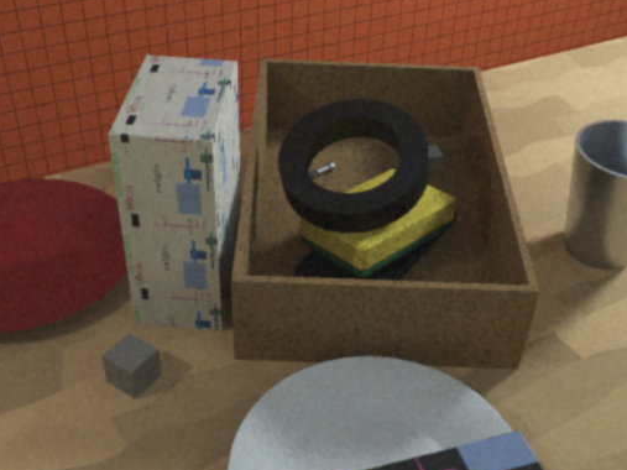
In this image, is the cup seen at 616,199 over 140 cm away from the camera?
A) No B) Yes
A
What's the camera-distance offset of pixel 21,171 beyond the box seen at 179,189?
A) 28.2 cm B) 53.5 cm C) 14.9 cm D) 101.2 cm
B
If I'm looking through this camera, how far away is pixel 602,407?
A) 8.4 cm B) 57.8 cm C) 30.3 cm D) 15.9 cm
B
hey which is further back, the plate seen at 10,256 or pixel 518,324
A) the plate seen at 10,256 B) pixel 518,324
A
Pixel 508,275 vs pixel 550,10: is the first one nearer the camera?
A) Yes B) No
A
At what distance from the camera does pixel 177,266 appear?
A) 58.4 cm B) 87.7 cm C) 25.9 cm D) 38.9 cm
A
